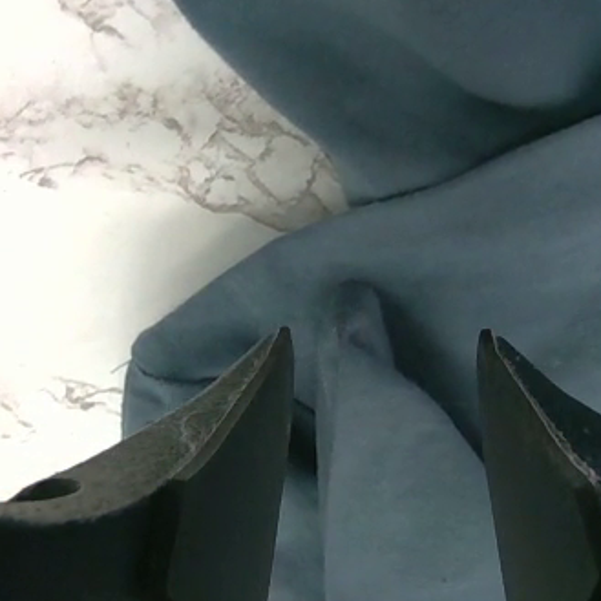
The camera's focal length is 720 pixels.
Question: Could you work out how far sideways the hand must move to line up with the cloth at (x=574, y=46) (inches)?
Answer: 1.5 in right

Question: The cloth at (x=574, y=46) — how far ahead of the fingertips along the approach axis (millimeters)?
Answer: Roughly 39 mm

